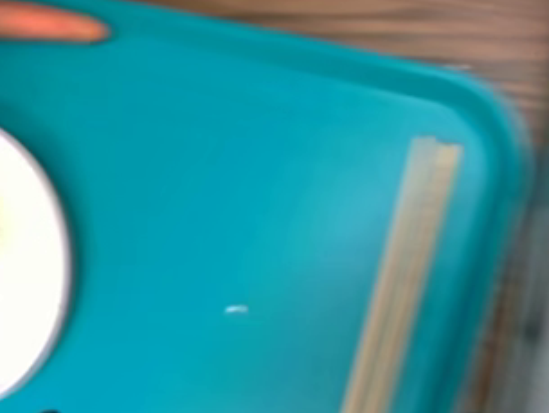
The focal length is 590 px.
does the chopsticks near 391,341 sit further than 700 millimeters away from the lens no
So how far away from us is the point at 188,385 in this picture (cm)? 33.8 centimeters
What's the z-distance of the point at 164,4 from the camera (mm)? 351 millimeters
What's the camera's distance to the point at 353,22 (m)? 0.319 meters
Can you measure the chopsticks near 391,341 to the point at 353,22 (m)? 0.171 meters
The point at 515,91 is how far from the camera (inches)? 11.6 inches
